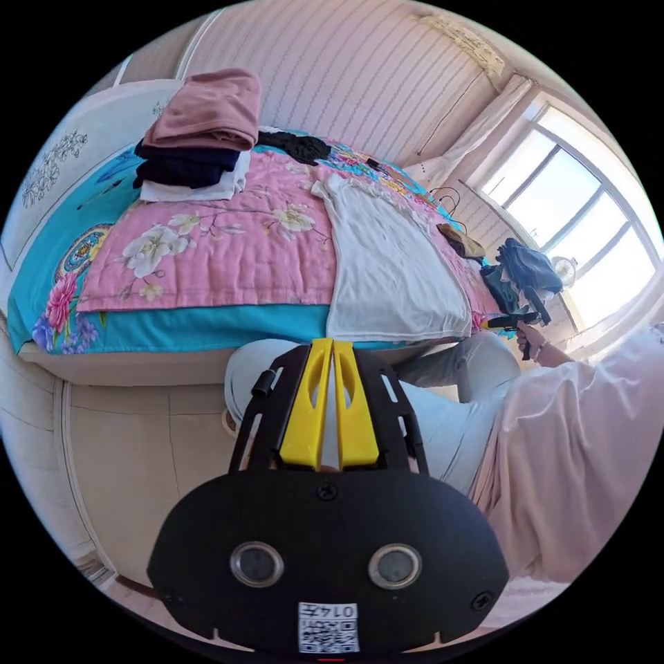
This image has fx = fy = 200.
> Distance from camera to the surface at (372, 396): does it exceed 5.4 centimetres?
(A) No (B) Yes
B
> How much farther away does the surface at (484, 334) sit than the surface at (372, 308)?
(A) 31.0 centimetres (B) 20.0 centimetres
B
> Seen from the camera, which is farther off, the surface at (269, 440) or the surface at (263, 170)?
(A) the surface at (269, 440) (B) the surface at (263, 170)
B
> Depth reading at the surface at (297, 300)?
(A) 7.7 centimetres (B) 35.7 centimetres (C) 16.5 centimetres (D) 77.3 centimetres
B
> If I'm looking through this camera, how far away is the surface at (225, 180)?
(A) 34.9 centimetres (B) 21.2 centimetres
A
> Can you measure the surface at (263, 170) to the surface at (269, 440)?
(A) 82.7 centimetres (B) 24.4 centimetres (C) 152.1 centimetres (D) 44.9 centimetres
A
